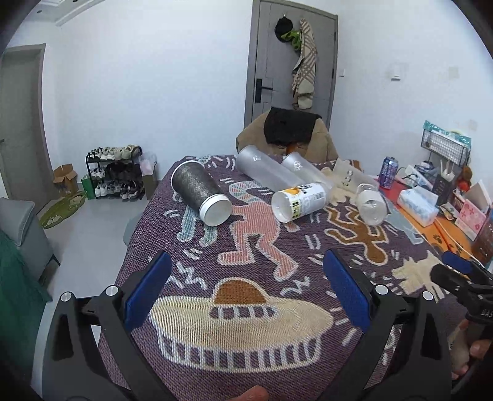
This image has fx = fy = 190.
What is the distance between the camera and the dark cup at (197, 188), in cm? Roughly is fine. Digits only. 34
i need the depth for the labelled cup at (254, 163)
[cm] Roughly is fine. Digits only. 48
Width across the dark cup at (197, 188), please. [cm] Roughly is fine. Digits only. 7
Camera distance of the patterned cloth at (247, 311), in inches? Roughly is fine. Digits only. 8
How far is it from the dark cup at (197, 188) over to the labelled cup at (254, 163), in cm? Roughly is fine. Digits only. 19
